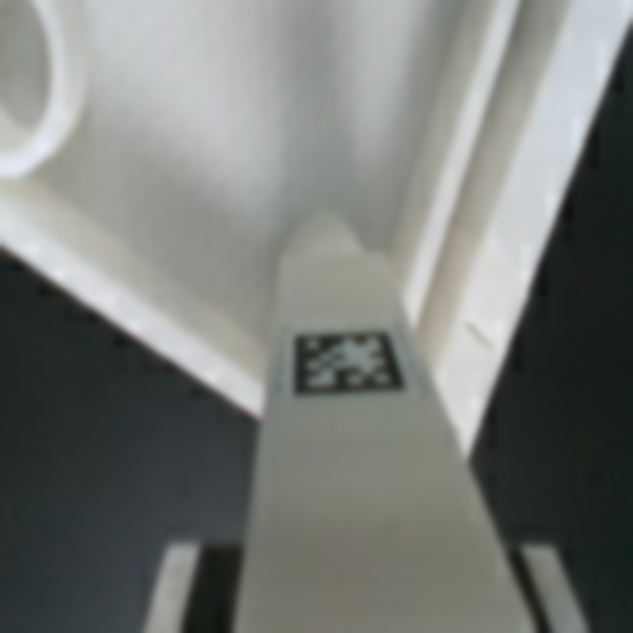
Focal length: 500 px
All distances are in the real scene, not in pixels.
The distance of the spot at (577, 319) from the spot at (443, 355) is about 3.0 inches.
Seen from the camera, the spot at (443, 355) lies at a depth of 6.5 inches.
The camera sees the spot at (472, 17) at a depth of 6.4 inches.
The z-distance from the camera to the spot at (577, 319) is 8.0 inches.
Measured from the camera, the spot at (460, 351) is 6.5 inches away.
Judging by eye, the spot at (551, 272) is 7.8 inches from the camera.
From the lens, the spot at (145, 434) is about 7.2 inches away.
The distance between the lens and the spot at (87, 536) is 7.3 inches.
